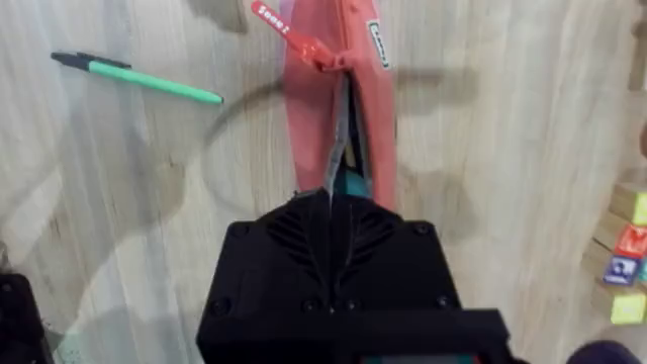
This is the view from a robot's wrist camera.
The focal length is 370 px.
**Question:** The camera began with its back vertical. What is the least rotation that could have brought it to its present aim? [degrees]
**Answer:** 72°.

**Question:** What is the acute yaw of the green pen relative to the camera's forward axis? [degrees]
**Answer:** 80°.

